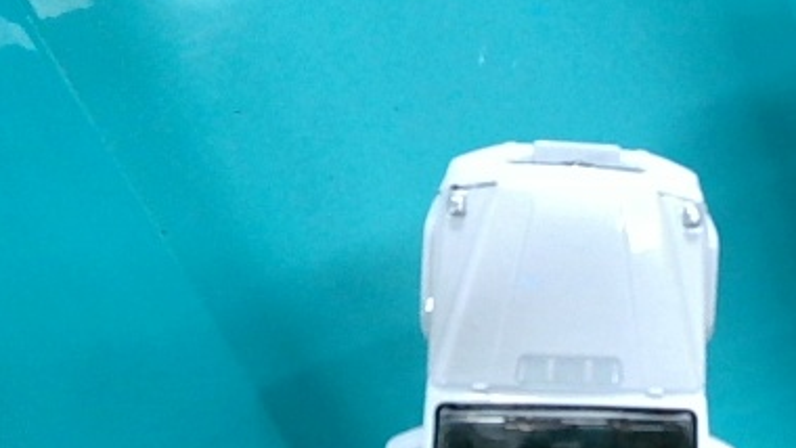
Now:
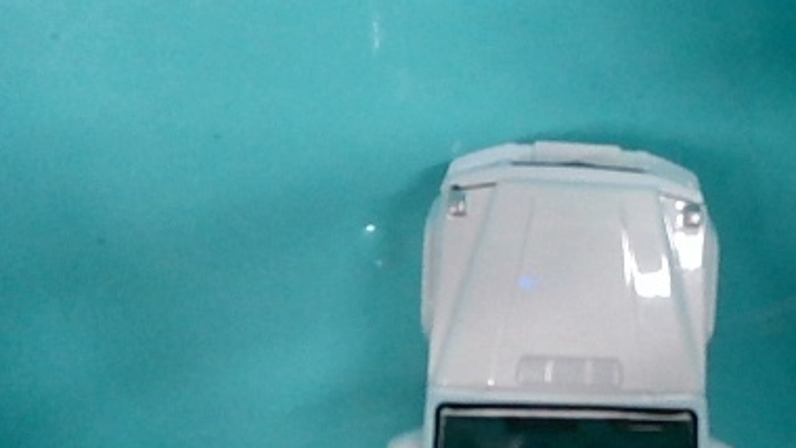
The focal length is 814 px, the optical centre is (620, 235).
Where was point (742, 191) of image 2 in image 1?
[710, 117]
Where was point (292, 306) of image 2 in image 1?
hidden
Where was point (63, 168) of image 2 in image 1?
[308, 132]
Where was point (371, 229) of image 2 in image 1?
hidden
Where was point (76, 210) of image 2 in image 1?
[315, 157]
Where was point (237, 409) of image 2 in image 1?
[408, 279]
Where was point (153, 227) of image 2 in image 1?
[358, 164]
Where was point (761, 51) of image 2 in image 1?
[711, 27]
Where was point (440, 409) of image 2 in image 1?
moved
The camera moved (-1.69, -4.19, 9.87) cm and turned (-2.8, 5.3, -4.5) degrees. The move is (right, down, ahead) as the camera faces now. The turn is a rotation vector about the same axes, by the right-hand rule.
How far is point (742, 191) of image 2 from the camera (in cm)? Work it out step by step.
In image 1: (710, 117)
Lens distortion: small
Without the rotation = (710, 117) rotated by (2.8, -5.3, 4.5) degrees = (645, 81)
Parallax in y = 81 − 191 = -110 px
Pixels from centre = 81 − 235 = -154 px
Depth = (focal length × move down − pixels from centre × move ahead) ÷ parallax = (814 × (-4.19) − (-154) × 9.87) ÷ (-110) = (-3410.66 − (-1519.98)) ÷ (-110) = -1890.68 ÷ (-110) = 17.2 cm
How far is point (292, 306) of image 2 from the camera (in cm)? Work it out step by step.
In image 1: hidden, so can't triangulate
Depth ≈ 16.5 cm
